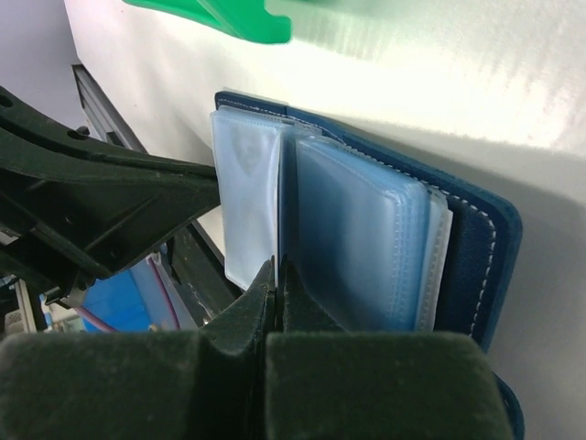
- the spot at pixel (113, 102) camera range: 0.400 meters
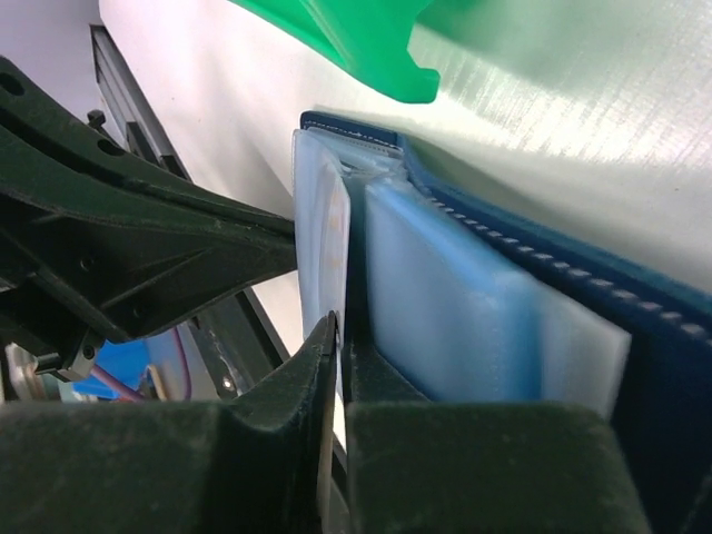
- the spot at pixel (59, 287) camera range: 0.152 meters
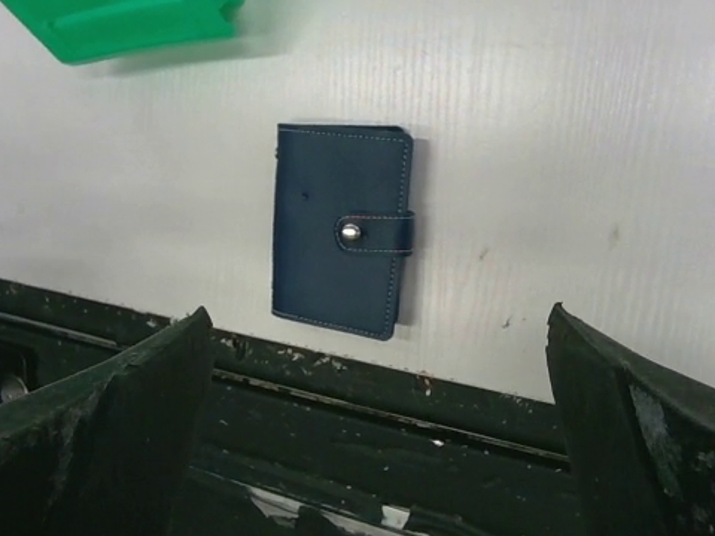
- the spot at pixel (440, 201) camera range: 0.291 meters
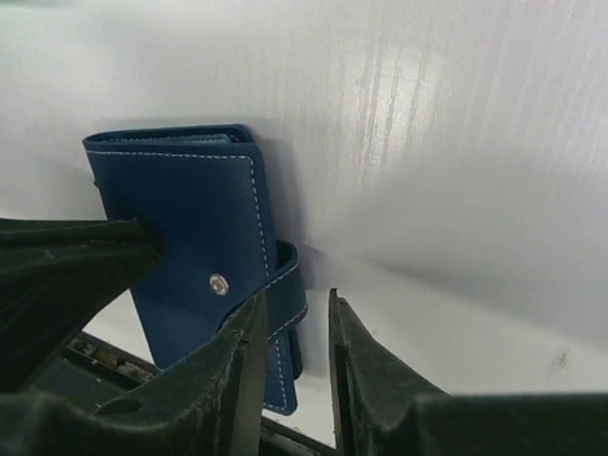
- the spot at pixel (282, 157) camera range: 0.165 meters
